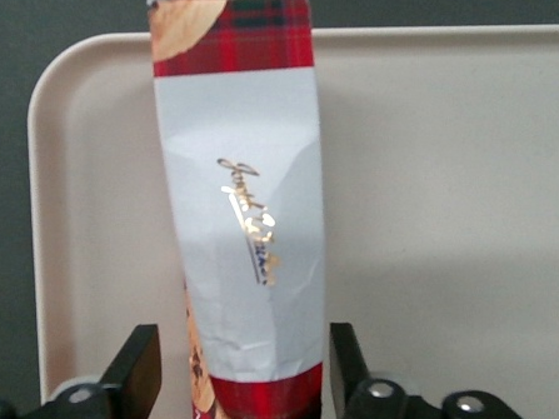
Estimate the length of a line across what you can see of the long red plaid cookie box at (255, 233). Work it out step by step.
Physical span ≈ 3.4 cm
Edges: (178, 240), (323, 228)
Span in pixels = √((323 − 178)² + (240 − 228)²) = 145 px
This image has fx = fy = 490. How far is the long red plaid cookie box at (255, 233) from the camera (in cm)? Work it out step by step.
Depth = focal length × physical span ÷ span in pixels = 490 × 3.4 ÷ 145 = 11.5 cm
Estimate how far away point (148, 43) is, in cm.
18.6
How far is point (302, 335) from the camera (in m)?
0.116
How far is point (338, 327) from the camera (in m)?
0.148
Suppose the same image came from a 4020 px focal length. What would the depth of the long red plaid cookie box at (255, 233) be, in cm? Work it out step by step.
Depth = focal length × physical span ÷ span in pixels = 4020 × 3.4 ÷ 145 = 94.3 cm
